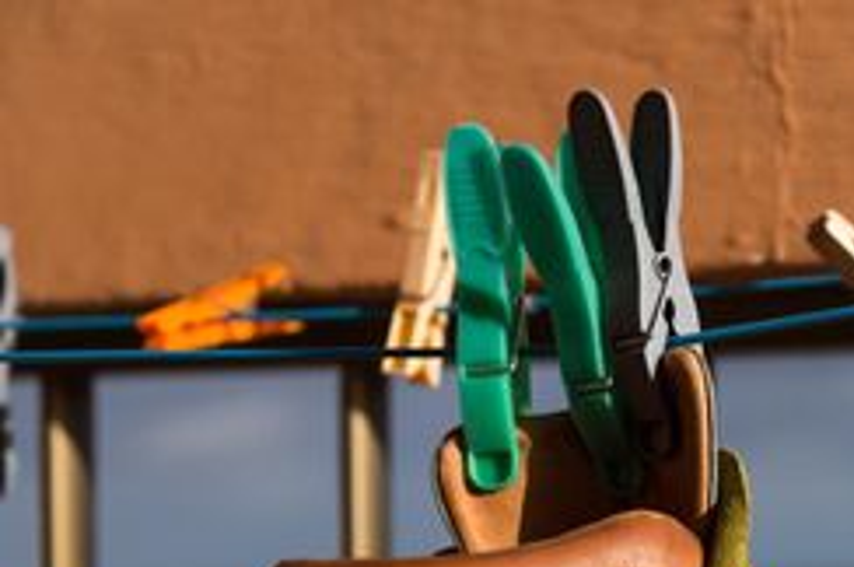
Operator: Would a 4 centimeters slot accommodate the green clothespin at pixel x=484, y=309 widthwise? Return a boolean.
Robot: True
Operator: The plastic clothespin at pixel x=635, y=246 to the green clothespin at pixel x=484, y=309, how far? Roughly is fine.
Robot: 5 centimeters
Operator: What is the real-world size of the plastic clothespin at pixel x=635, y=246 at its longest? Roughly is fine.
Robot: 11 centimeters
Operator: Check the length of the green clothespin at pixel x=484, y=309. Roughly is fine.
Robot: 11 centimeters
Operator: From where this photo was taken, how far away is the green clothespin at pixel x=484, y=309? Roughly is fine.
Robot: 104 centimeters
